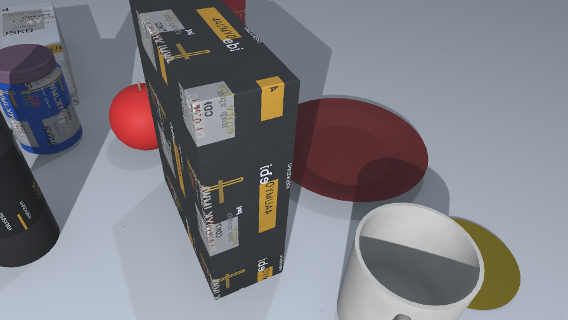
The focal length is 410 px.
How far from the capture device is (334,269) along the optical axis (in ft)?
1.239

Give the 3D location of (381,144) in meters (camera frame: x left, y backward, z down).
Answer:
(-0.124, -0.512, -0.020)

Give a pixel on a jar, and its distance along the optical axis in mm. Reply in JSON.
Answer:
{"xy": [37, 100], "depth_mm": 420}

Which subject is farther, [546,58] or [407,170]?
[546,58]

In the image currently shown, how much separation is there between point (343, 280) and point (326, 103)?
11.07 inches

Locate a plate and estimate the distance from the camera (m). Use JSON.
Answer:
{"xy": [355, 151], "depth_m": 0.499}

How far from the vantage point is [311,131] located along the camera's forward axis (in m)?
0.523

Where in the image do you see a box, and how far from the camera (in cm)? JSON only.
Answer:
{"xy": [220, 134], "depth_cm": 23.5}

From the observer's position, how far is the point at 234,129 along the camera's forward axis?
0.237 meters

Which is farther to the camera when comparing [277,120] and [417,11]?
[417,11]

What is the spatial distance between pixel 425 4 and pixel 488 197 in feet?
1.907

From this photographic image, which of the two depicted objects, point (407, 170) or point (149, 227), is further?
point (407, 170)

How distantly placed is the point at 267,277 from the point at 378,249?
4.04 inches

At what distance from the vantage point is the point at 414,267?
362 mm

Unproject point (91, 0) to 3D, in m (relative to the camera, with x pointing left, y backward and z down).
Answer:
(0.380, -0.802, -0.314)

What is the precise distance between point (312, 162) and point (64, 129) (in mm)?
285

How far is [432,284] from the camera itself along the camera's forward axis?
0.353 metres

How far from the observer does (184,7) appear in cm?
30.3

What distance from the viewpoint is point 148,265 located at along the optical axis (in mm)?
370

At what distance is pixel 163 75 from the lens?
27.0cm
